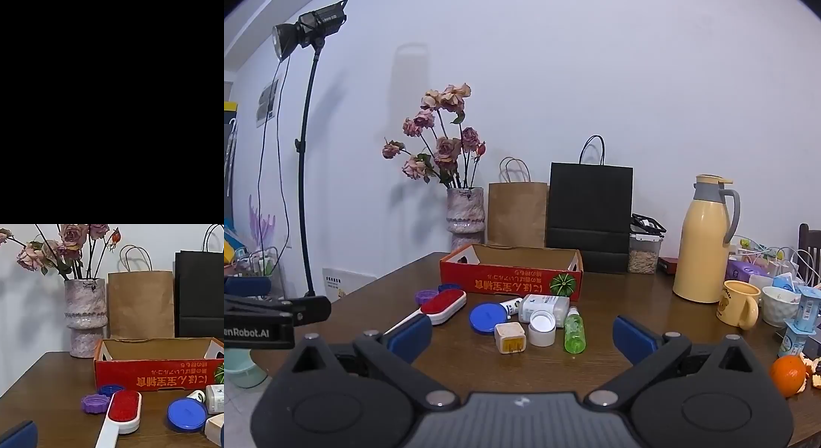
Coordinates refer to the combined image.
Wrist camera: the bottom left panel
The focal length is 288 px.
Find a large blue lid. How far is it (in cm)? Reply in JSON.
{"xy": [186, 414], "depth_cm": 45.0}
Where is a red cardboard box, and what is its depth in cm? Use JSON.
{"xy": [170, 374], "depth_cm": 60.2}
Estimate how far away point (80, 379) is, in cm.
68.9
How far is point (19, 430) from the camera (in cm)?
11.8
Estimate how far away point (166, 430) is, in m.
0.453
